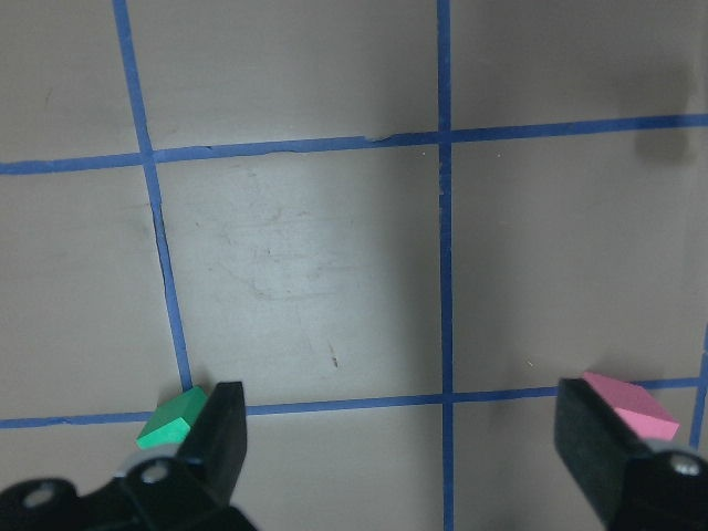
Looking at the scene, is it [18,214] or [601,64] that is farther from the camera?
[18,214]

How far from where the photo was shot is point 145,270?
442 millimetres

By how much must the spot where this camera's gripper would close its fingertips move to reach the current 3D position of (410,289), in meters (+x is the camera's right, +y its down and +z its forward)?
(0.030, -0.017, 0.292)

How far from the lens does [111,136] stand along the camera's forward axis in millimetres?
410

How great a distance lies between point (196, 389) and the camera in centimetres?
47.0

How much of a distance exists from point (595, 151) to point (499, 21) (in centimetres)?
12.9

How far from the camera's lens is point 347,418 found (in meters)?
0.49

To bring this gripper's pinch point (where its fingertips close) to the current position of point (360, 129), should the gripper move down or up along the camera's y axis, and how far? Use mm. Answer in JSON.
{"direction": "up", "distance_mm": 145}

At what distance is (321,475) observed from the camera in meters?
0.51

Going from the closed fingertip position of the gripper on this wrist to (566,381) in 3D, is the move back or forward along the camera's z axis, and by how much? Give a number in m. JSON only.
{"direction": "back", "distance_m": 0.019}

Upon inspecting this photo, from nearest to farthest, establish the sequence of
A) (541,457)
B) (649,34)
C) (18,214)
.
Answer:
(649,34) → (18,214) → (541,457)

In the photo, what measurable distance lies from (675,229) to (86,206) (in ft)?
1.62

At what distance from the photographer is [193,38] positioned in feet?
1.28

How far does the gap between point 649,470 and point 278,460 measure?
44.7cm

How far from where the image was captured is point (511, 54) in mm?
397

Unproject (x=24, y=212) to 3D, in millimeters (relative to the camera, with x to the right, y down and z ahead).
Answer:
(-280, -42, 426)

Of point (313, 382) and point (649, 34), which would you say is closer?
point (649, 34)

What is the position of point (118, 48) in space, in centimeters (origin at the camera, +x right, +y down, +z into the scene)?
(-18.5, -16.4, 39.1)

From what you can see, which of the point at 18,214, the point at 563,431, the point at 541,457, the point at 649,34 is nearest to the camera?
the point at 563,431

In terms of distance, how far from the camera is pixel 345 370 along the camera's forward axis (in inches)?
18.61

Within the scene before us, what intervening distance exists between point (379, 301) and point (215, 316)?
146 mm

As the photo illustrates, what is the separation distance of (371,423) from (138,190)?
292mm

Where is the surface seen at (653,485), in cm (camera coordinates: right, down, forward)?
(5.3, 4.1, 9.4)

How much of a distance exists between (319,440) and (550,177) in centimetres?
31.7

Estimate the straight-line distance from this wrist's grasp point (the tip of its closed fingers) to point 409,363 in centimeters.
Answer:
31.8

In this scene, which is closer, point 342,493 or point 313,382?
point 313,382

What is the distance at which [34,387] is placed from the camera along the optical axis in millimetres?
473
